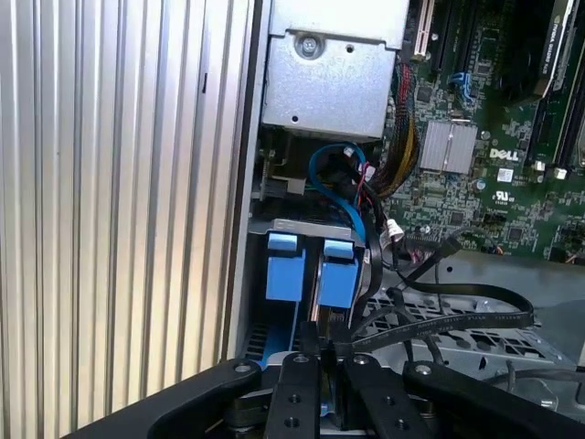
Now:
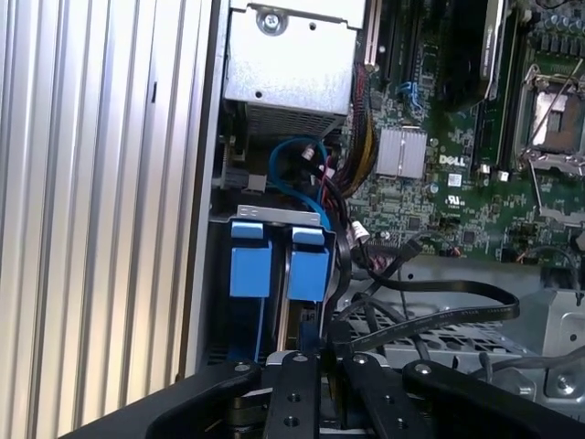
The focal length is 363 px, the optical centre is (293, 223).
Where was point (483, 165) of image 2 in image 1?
[538, 163]
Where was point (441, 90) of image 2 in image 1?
[498, 80]
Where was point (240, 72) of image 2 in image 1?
[278, 97]
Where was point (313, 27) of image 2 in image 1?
[350, 50]
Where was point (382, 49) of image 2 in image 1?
[434, 37]
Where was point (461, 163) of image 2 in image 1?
[514, 157]
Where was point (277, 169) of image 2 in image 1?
[316, 171]
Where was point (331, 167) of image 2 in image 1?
[372, 166]
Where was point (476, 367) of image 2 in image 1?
[503, 371]
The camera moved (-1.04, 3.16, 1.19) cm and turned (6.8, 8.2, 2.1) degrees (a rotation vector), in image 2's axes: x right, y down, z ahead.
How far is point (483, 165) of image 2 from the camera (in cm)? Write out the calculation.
Same point in image 1: (538, 163)
Lens distortion: small
With the camera's turn undone = (538, 163) rotated by (-6.8, -8.2, -2.1) degrees = (465, 202)
Disparity in y = 202 - 165 = 37 px
Pixels from centre = 202 - 223 = -21 px
Depth = (focal length * move down - pixels from centre * move ahead) / disparity = (363 * 3.16 - (-21) * 1.19) / 37 = (1147.08 - (-24.99)) / 37 = 1172.07 / 37 = 31.7 cm
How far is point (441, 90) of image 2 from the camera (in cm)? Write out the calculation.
Same point in image 1: (498, 80)
Lens distortion: small
With the camera's turn undone = (498, 80) rotated by (-6.8, -8.2, -2.1) degrees = (424, 129)
Disparity in y = 129 - 90 = 39 px
Pixels from centre = 129 - 223 = -94 px
Depth = (focal length * move down - pixels from centre * move ahead) / disparity = (363 * 3.16 - (-94) * 1.19) / 39 = (1147.08 - (-111.86)) / 39 = 1258.94 / 39 = 32.3 cm
